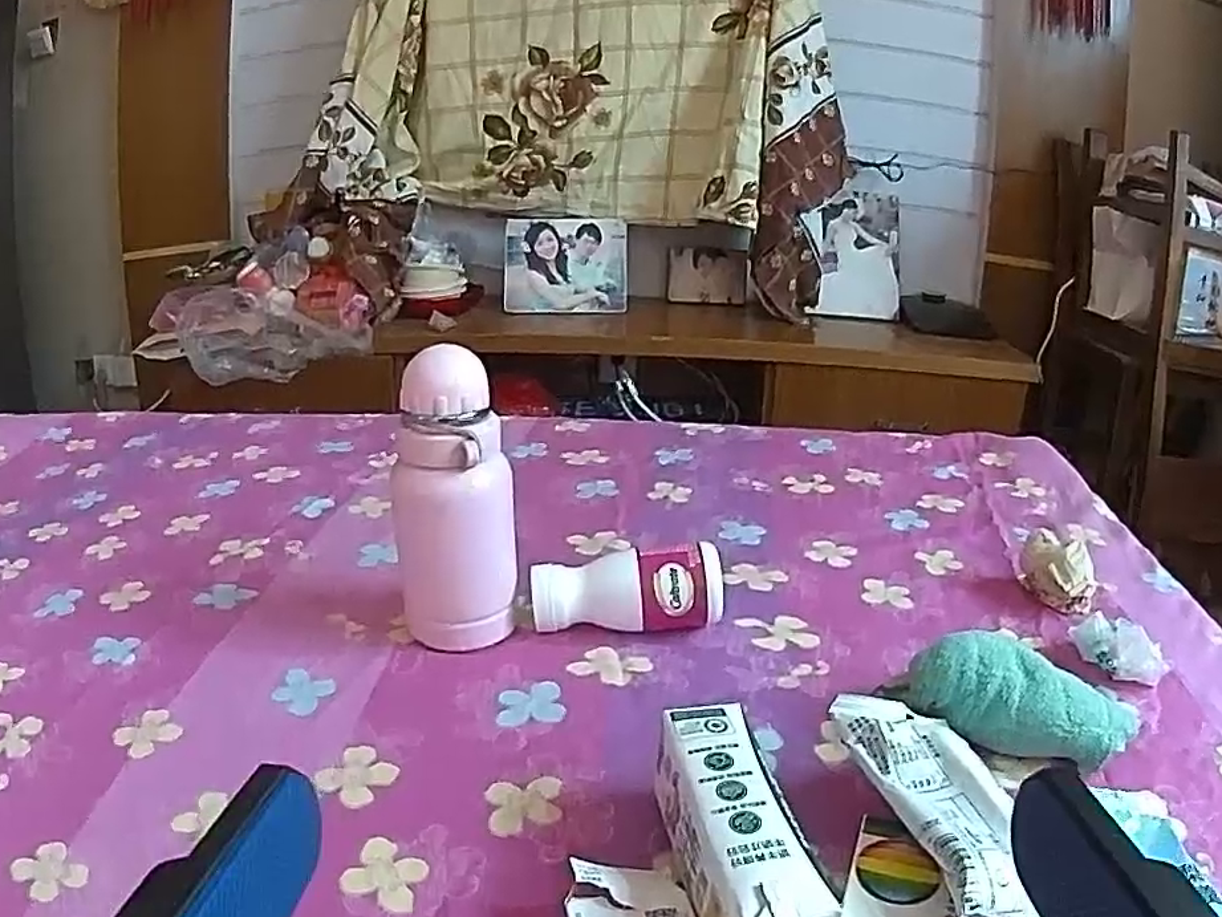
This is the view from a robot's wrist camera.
Find the real distance, not the image one, between the small bottle at column 629, row 589 and the cloth at column 607, row 44.
A: 2.02 metres
B: 2.94 metres
C: 1.39 metres
D: 0.95 metres
Answer: C
Quick one: depth of the cloth at column 607, row 44?
A: 1.40 metres
B: 0.73 metres
C: 2.69 metres
Answer: A
Okay, and how long is the small bottle at column 629, row 589?
A: 0.32 metres
B: 0.19 metres
C: 0.11 metres
D: 0.06 metres
Answer: C
Jaw opening for the small bottle at column 629, row 589?
A: 0.05 metres
B: 0.03 metres
C: 0.08 metres
Answer: A
